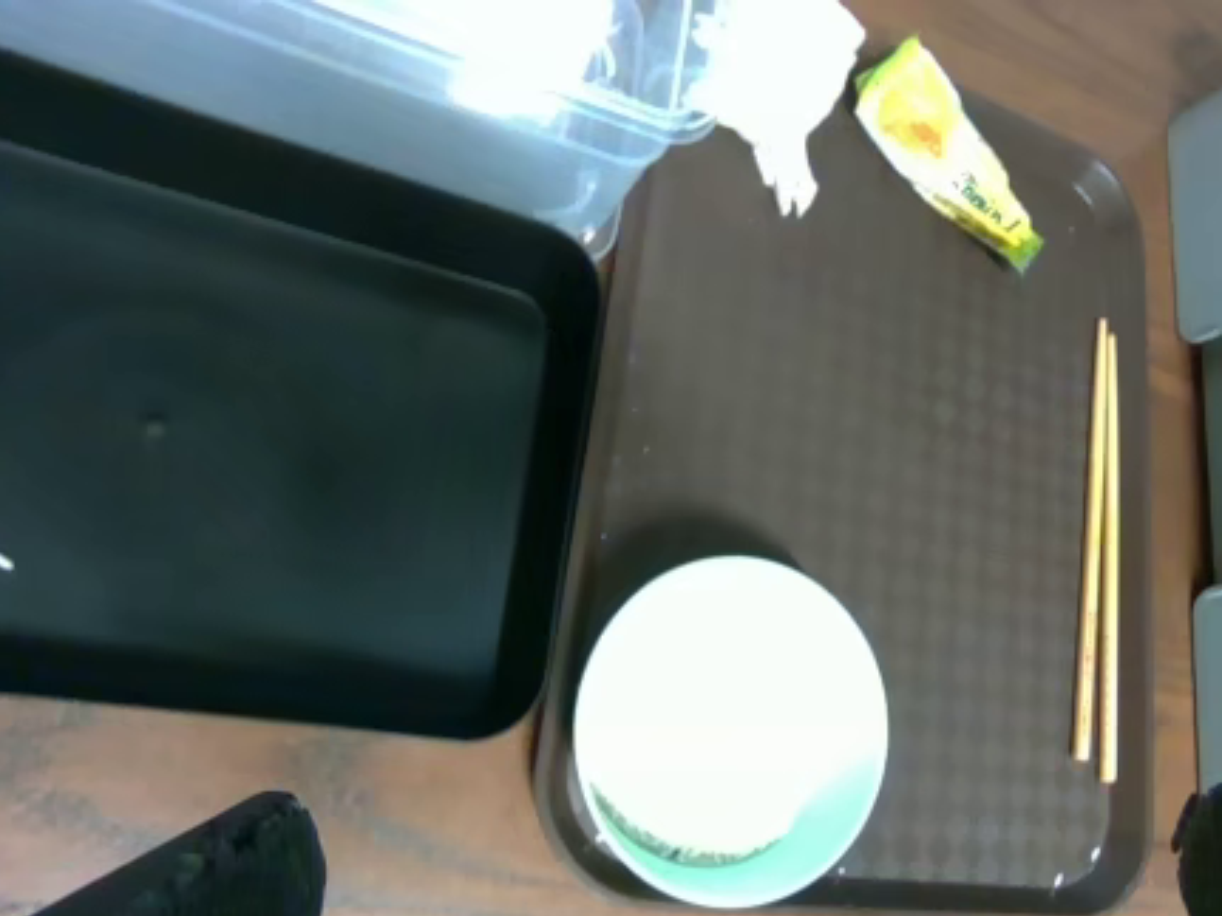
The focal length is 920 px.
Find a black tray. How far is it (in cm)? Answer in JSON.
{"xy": [211, 355], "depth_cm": 31.4}
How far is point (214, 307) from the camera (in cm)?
31.8
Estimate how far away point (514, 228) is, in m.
0.337
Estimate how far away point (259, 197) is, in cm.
32.2
